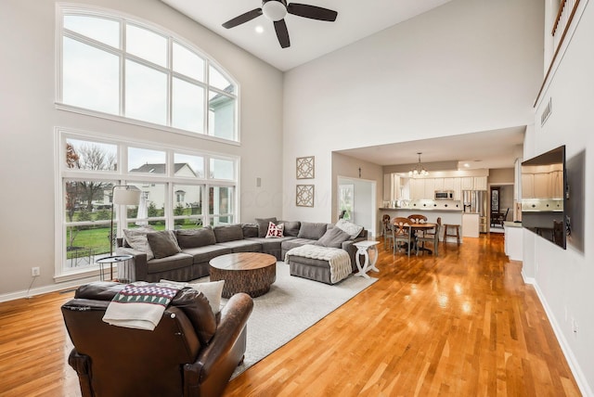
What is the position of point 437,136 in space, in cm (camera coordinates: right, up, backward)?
(284, 125, -530)

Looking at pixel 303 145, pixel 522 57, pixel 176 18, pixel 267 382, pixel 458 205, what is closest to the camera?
pixel 267 382

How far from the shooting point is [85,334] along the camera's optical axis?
1431 millimetres

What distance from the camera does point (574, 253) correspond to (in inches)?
89.2

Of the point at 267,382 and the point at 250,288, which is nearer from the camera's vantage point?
the point at 267,382

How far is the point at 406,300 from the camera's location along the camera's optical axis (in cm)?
362

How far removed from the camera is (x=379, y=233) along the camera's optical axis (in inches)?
364

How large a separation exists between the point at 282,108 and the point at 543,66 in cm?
581

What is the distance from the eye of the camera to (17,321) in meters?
2.98

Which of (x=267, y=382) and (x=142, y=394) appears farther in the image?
(x=267, y=382)

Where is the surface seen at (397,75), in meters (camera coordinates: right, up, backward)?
(2.22, 2.71, -5.79)

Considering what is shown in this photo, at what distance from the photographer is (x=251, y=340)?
2.58 metres

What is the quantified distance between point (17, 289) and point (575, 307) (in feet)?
21.0

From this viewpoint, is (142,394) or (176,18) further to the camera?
(176,18)

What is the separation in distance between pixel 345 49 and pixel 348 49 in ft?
0.27

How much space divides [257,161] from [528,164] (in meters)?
5.64

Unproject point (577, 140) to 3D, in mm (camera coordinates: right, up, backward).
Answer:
(2340, 483, -2188)

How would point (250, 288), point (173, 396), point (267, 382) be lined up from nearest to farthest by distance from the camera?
point (173, 396), point (267, 382), point (250, 288)

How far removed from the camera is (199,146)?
5934mm

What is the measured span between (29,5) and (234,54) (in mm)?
3790

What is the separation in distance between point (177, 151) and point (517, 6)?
679 cm

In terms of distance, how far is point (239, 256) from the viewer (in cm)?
427

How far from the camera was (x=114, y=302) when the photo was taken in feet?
4.45
